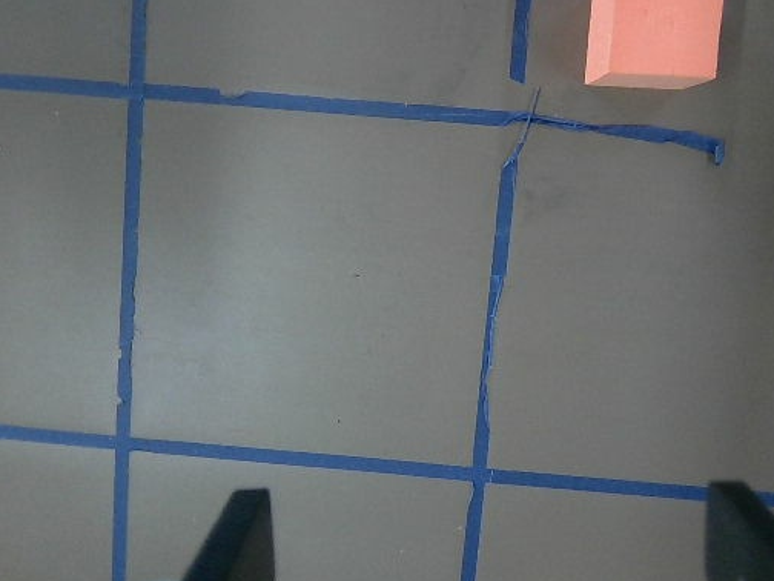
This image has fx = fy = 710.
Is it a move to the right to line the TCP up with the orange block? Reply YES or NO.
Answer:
YES
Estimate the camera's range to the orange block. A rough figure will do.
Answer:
0.39 m
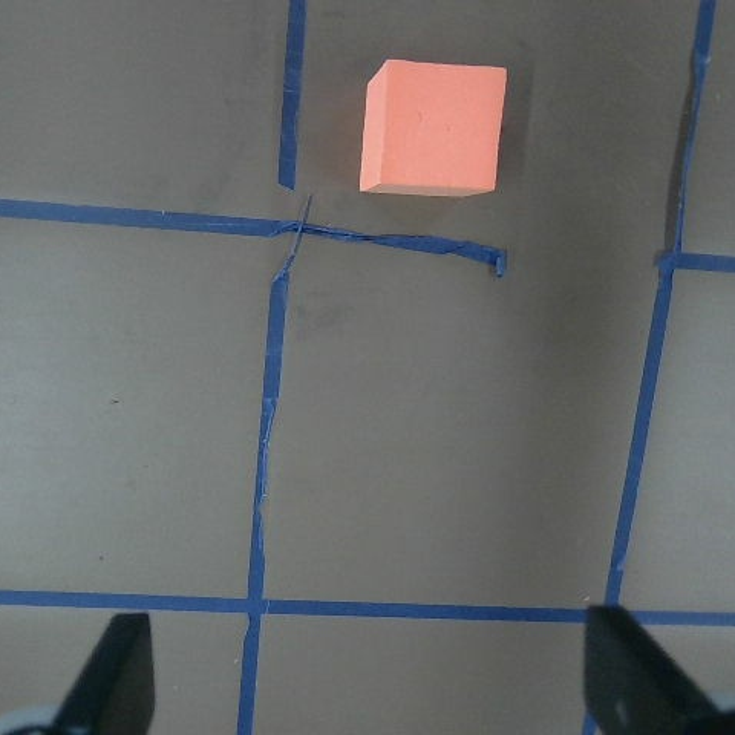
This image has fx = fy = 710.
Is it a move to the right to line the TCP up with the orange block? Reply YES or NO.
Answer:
YES
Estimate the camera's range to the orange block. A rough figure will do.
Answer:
0.35 m
